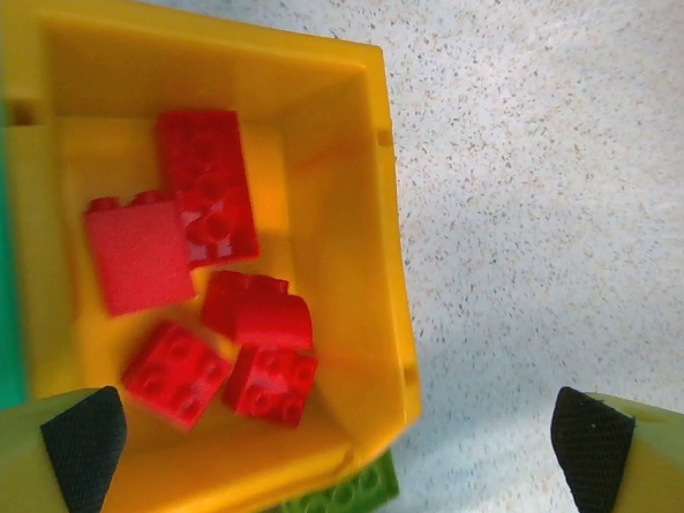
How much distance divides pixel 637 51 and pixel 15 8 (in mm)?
485

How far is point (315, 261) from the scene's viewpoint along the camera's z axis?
0.676 feet

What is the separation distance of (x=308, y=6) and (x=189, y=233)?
0.478 feet

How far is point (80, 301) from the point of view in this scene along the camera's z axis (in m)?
0.174

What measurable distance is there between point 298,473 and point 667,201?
43.6cm

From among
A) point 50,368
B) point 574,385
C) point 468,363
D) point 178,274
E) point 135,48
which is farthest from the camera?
point 574,385

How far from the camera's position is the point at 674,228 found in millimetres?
435

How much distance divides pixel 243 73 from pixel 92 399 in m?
0.117

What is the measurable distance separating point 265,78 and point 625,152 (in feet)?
1.194

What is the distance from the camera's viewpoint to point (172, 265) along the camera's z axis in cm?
16.7

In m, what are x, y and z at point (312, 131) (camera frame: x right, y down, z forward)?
(-0.013, -0.055, 0.196)

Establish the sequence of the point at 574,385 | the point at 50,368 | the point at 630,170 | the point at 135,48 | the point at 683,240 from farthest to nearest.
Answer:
the point at 683,240
the point at 630,170
the point at 574,385
the point at 135,48
the point at 50,368

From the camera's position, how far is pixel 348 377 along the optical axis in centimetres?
19.4

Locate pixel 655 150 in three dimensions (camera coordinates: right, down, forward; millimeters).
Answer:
(295, -100, 423)

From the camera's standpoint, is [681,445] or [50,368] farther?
[50,368]

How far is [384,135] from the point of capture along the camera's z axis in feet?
0.540

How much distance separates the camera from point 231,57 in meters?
0.141

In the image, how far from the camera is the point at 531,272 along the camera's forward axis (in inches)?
12.76

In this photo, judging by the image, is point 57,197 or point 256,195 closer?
point 57,197

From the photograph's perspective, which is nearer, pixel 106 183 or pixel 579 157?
pixel 106 183

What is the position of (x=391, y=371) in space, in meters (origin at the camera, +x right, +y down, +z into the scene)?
(0.018, 0.043, 0.168)

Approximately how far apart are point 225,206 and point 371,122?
0.070 m

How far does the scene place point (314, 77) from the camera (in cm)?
16.3
